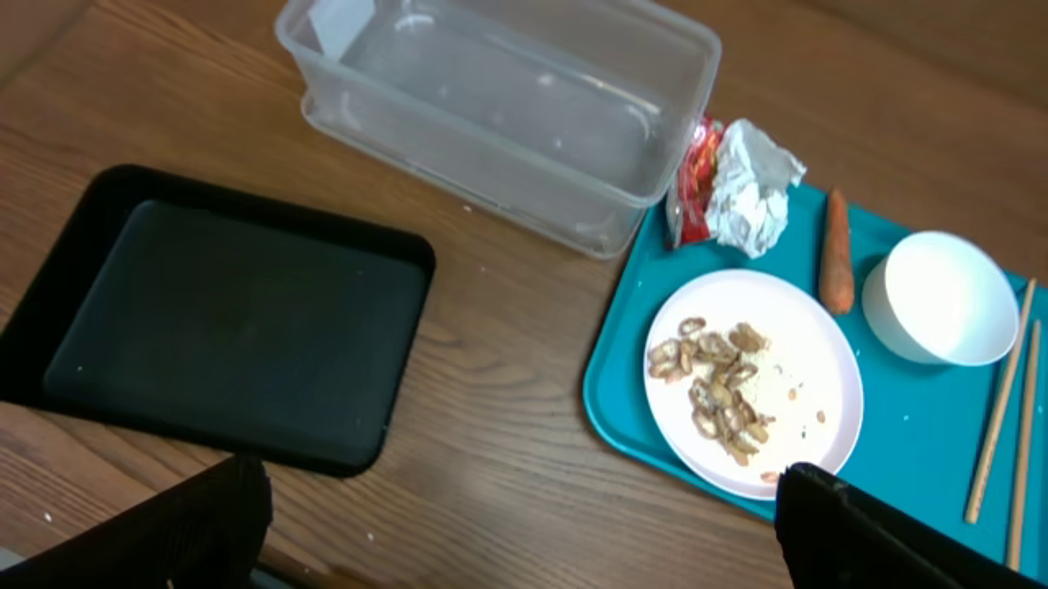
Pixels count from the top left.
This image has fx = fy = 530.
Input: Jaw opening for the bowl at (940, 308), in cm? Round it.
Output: 12cm
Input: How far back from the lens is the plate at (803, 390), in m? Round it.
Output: 0.44m
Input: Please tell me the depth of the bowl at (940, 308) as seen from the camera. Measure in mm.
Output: 474mm
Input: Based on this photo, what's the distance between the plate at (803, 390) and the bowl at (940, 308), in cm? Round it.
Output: 16cm
